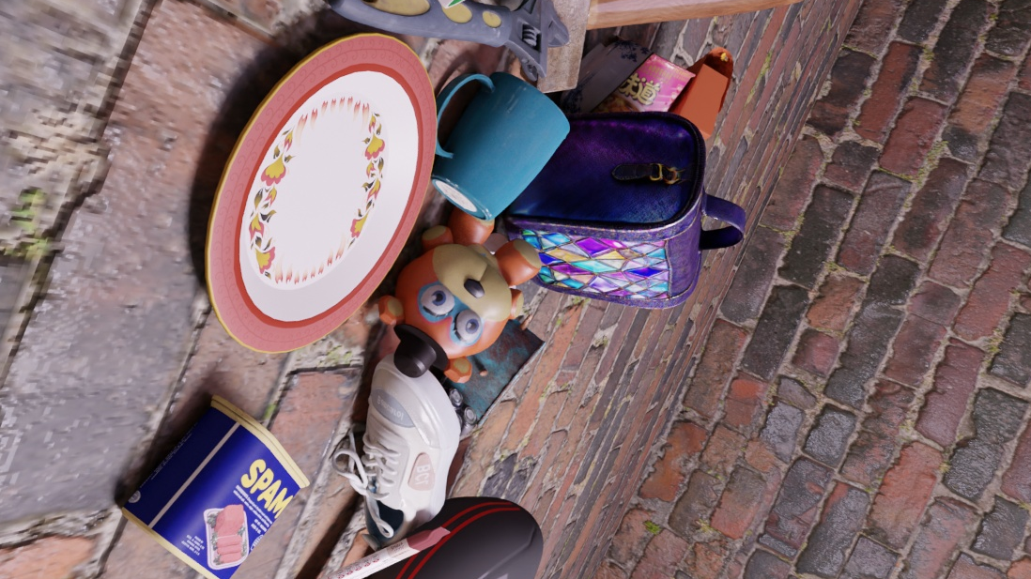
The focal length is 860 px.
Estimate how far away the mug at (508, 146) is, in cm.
71.0
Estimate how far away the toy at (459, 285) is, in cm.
75.2
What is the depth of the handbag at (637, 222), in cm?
86.1
